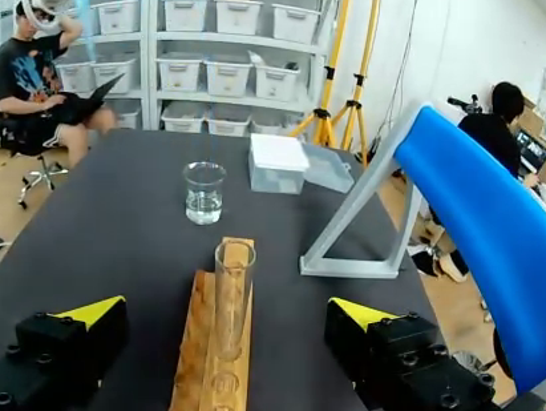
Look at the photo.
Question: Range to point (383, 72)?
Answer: Around 214 centimeters.

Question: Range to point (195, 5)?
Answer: Around 134 centimeters.

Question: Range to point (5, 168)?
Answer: Around 155 centimeters.

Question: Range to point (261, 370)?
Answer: Around 27 centimeters.

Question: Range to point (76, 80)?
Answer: Around 148 centimeters.

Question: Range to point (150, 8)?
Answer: Around 131 centimeters.

